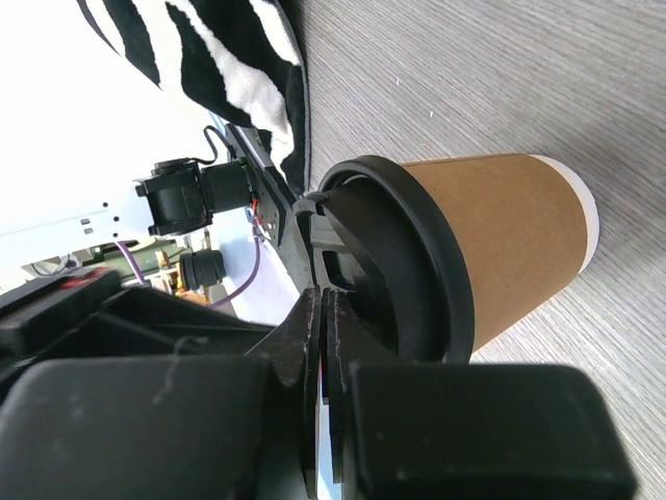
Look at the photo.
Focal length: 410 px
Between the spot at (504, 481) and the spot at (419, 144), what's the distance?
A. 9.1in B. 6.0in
A
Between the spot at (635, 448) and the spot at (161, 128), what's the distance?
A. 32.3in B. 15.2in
A
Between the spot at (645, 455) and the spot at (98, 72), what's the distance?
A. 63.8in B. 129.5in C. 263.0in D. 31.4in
D
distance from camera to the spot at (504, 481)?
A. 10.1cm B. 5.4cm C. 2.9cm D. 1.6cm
C
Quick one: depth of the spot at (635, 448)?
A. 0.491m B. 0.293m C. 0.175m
C
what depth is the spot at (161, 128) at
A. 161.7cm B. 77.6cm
B
